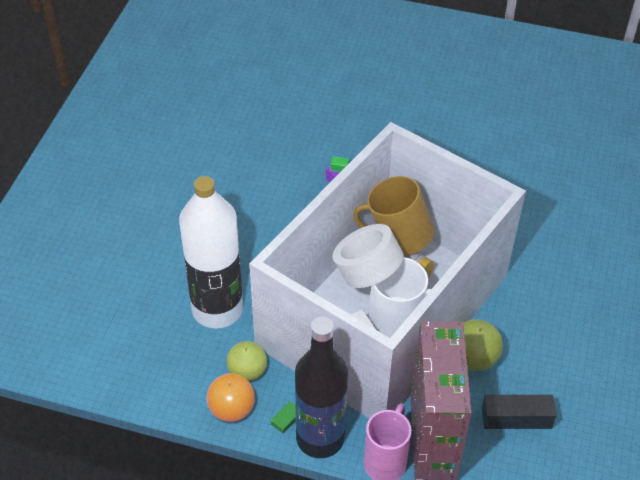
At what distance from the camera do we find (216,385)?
169.4 cm

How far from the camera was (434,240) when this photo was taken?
1.96 meters

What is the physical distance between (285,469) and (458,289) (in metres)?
0.39

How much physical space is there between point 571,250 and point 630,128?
0.35 meters

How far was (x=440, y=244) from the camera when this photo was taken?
6.415 ft

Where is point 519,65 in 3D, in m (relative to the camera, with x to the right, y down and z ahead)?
(0.413, -0.361, 2.269)

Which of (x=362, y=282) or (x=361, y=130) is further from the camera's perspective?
(x=361, y=130)

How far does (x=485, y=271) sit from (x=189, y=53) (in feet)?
2.82

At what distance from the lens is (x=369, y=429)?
162.6 cm

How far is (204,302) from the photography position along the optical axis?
1.79m

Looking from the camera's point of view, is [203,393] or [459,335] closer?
[459,335]

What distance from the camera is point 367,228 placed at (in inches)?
71.33

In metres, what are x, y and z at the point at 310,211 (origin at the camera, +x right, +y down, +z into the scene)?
(-0.015, -0.045, 1.717)

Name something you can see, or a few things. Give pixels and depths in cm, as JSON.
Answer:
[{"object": "block", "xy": [518, 411], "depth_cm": 169.7}]

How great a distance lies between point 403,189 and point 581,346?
1.298ft

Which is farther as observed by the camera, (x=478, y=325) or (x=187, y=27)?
(x=187, y=27)

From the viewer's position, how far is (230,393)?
168.1 cm

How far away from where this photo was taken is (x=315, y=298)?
1609 millimetres
